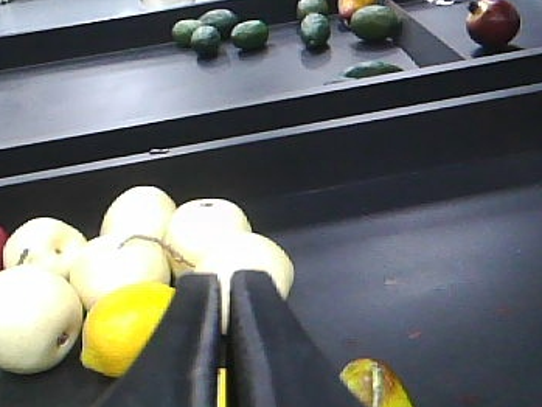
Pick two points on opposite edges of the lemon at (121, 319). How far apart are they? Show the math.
True size ≈ 7.6 cm
Edges: (92, 369), (145, 281)
Size in the image = √((145 - 92)² + (369 - 281)²) = 103 px
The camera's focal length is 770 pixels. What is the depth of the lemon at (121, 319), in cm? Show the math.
Depth = focal length × true size / size in the image = 770 × 7.6 / 103 = 56.8 cm
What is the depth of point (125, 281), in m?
0.63
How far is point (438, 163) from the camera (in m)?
0.86
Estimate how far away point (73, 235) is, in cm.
71.7
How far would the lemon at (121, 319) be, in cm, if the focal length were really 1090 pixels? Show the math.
Depth = focal length × true size / size in the image = 1090 × 7.6 / 103 = 80.4 cm
